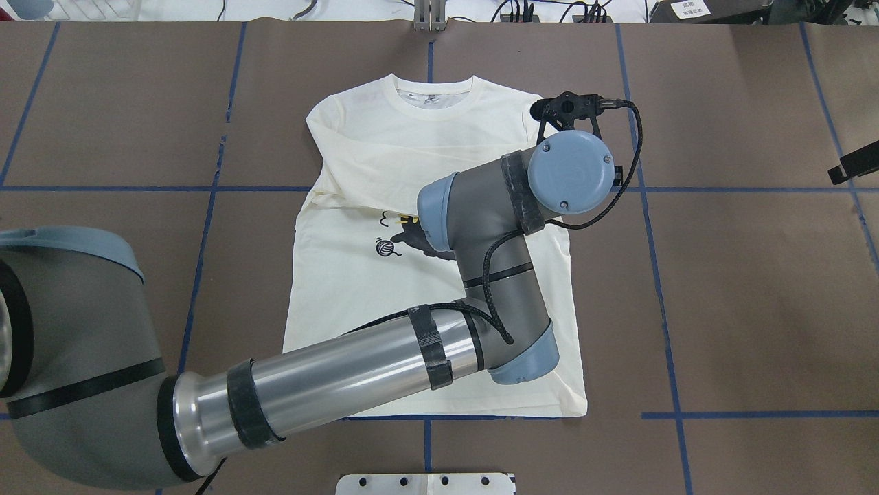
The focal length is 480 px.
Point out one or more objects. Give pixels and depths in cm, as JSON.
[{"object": "aluminium frame post", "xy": [429, 15], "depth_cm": 98.9}, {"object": "blue plastic cup", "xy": [26, 9], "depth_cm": 107.5}]
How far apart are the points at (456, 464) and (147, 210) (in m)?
0.70
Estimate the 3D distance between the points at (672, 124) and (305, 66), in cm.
75.2
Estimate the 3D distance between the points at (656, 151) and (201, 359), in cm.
90.3
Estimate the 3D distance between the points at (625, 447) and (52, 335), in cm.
73.3
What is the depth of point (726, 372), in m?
0.79
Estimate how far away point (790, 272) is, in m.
0.85
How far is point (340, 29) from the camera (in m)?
1.03
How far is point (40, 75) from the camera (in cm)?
98.1
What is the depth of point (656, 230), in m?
0.88
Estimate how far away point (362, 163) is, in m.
0.90
